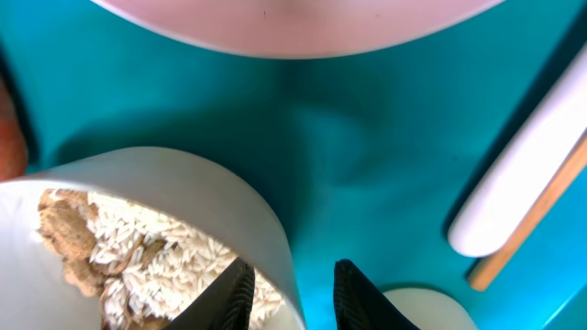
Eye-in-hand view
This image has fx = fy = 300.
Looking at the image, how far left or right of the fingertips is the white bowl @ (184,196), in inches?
1.2 inches to the left
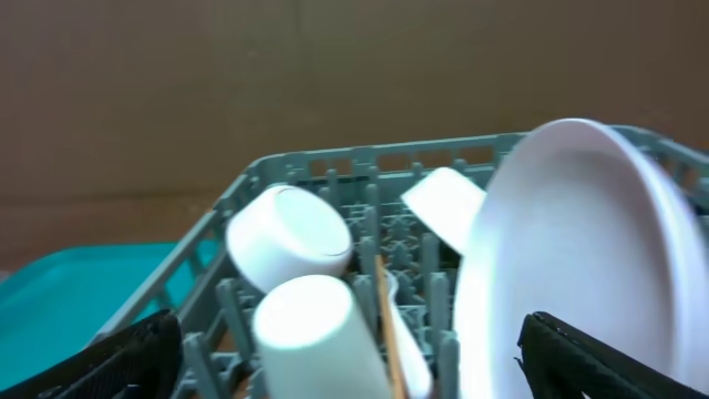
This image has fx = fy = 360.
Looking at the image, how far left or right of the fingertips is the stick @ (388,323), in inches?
1.1 inches to the right
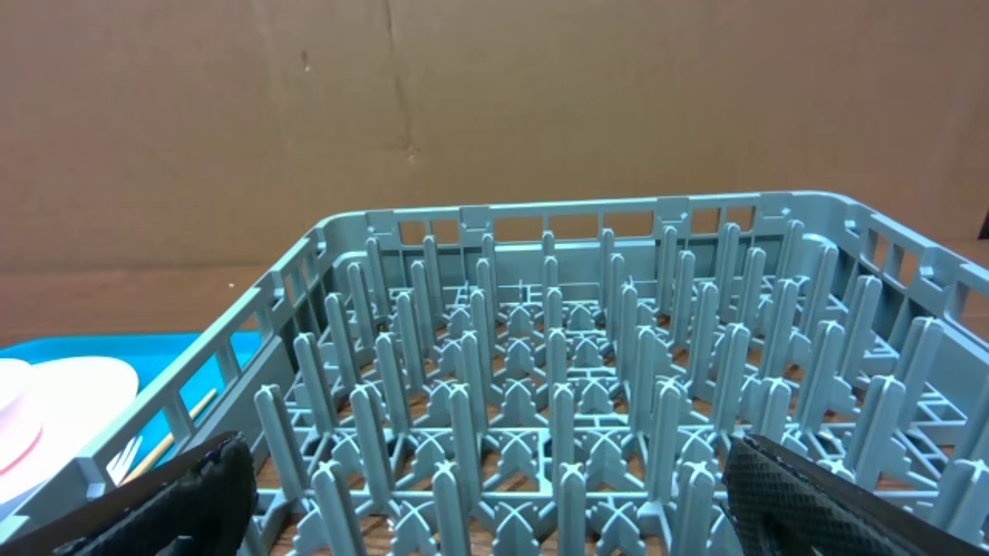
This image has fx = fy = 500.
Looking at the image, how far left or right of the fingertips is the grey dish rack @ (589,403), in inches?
2.8 inches to the right
